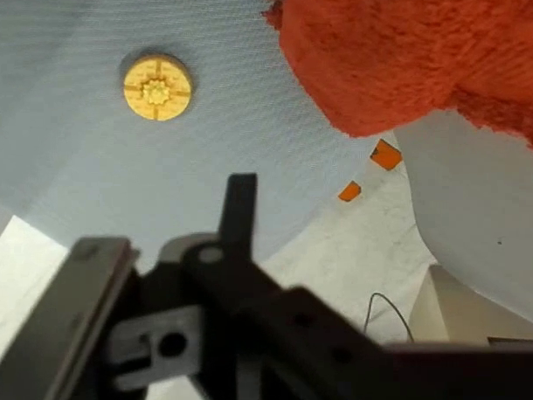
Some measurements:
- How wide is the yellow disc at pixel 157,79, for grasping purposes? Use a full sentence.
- The width of the yellow disc at pixel 157,79 is 72 millimeters.
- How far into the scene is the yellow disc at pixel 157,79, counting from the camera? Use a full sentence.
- Measured from the camera, the yellow disc at pixel 157,79 is 671 millimeters away.
